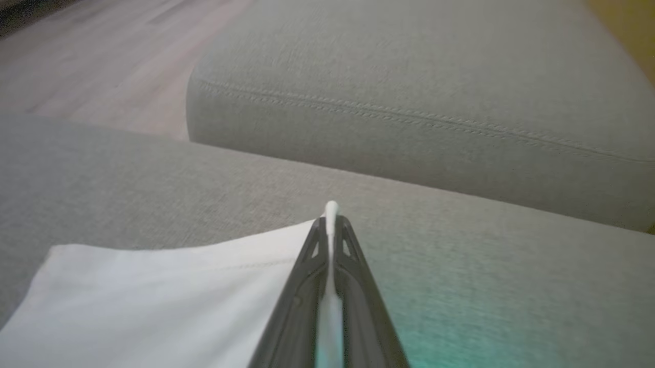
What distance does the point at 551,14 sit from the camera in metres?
0.260

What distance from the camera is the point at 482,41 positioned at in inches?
9.23

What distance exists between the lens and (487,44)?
233 mm

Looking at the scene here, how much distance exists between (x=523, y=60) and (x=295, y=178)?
0.796 feet

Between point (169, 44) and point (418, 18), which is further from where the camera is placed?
point (169, 44)

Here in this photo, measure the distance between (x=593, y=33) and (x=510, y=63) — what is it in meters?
0.131

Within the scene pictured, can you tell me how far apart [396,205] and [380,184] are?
0.051 feet

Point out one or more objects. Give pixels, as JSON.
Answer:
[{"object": "garment", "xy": [169, 301]}]

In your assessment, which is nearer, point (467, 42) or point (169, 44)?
point (467, 42)

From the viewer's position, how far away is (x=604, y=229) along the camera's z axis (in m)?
0.117

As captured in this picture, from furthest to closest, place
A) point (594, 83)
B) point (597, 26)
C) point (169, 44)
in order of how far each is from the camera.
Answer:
point (169, 44)
point (597, 26)
point (594, 83)

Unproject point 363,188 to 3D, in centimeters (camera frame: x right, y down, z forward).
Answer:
(1.8, -0.8, 12.9)

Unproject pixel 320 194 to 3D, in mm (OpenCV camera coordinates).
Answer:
(-4, -5, 127)

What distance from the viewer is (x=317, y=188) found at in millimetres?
130

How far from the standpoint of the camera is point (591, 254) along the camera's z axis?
0.106 meters

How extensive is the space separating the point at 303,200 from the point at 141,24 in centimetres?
160.6

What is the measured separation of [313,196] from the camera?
0.126 m

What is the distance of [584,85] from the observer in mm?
206
